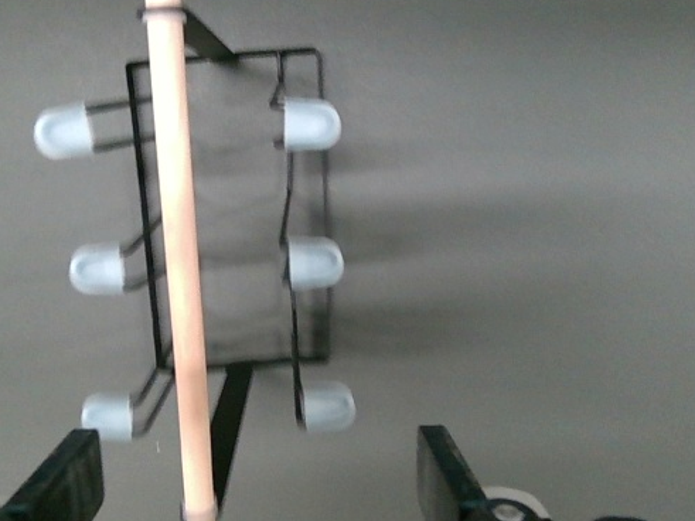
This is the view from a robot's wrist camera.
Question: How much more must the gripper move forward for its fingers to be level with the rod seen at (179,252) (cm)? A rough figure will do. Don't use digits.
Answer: seven centimetres

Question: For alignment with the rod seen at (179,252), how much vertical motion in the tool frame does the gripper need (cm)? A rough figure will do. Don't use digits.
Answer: six centimetres up

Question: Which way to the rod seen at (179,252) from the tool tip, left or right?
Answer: left

